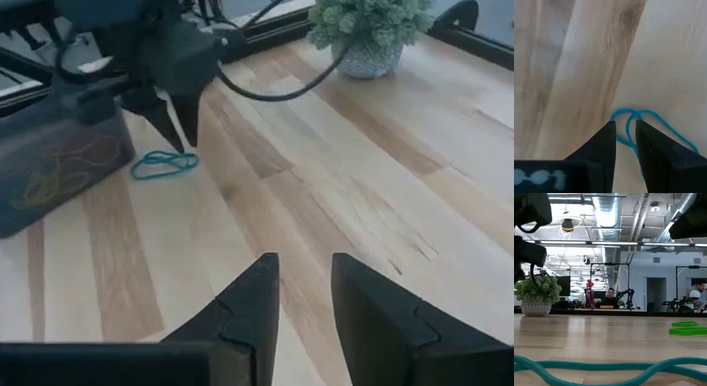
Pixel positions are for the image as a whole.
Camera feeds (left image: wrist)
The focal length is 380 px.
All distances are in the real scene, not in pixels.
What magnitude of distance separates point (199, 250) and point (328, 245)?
11.5 centimetres

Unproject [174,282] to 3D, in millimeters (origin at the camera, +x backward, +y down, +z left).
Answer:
(-319, 75, 69)

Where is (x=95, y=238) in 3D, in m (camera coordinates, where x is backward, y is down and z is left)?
(-0.372, 0.045, 0.157)

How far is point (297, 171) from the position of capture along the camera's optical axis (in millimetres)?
397

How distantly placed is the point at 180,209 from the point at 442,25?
1.580ft

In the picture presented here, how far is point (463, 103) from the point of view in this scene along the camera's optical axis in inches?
17.30

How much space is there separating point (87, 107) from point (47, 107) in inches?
9.82

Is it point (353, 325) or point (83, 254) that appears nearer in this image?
point (353, 325)

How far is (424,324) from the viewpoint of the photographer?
0.209ft

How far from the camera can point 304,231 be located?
337 mm

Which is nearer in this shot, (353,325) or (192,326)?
(192,326)

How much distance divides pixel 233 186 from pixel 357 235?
0.459 ft

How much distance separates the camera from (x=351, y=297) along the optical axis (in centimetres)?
8.6

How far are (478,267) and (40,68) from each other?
56.2 centimetres

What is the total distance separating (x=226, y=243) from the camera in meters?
0.34

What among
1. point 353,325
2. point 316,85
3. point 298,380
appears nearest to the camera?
point 353,325

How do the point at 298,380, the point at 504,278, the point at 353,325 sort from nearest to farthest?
the point at 353,325, the point at 298,380, the point at 504,278

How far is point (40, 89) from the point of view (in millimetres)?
629

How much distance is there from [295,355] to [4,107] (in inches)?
23.39

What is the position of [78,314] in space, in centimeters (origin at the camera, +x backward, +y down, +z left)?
(-31.1, 9.9, 14.5)

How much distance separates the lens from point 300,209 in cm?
35.7

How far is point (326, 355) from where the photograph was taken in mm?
254
